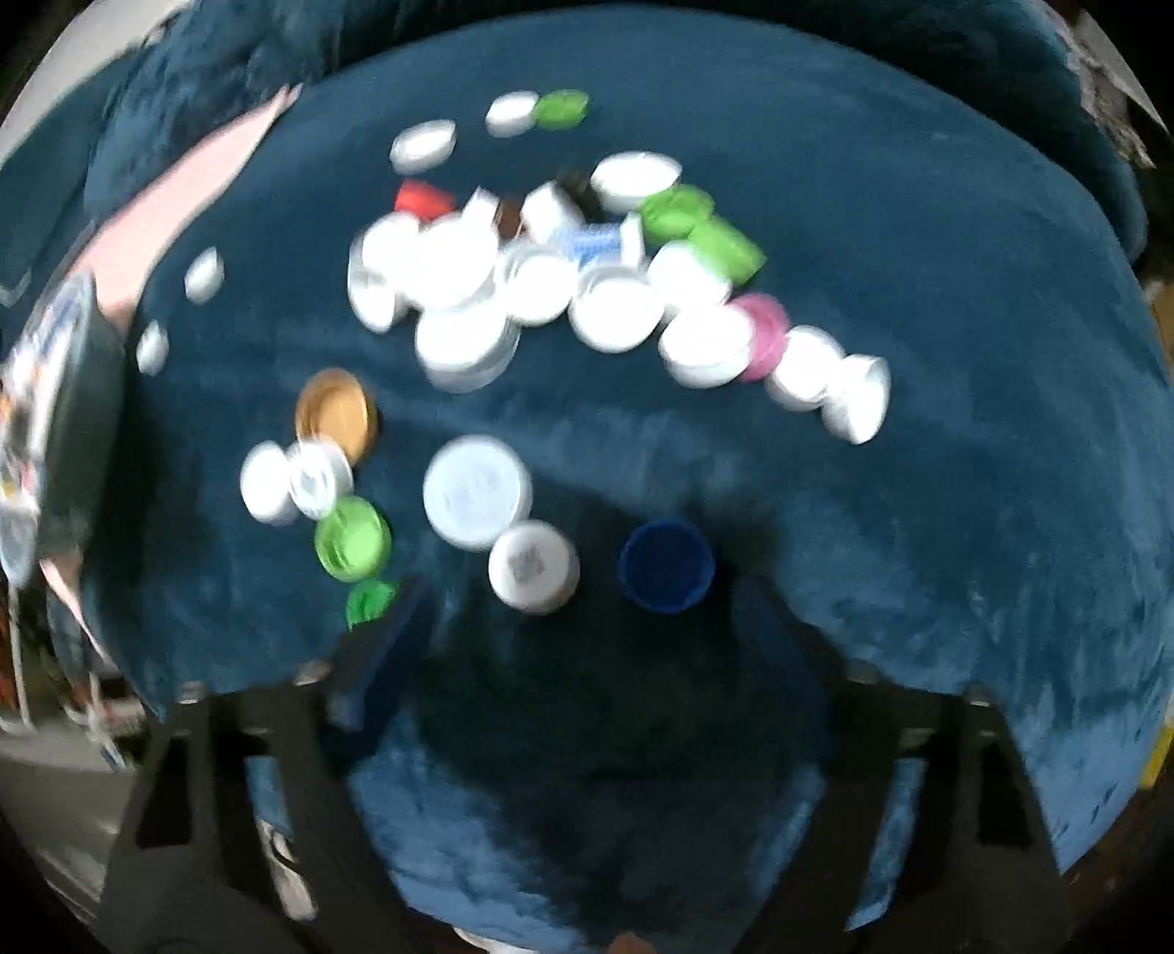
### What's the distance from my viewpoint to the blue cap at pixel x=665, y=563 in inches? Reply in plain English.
Close to 5 inches.

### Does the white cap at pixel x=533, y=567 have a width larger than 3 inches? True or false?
false

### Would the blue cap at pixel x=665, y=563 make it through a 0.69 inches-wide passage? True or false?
false

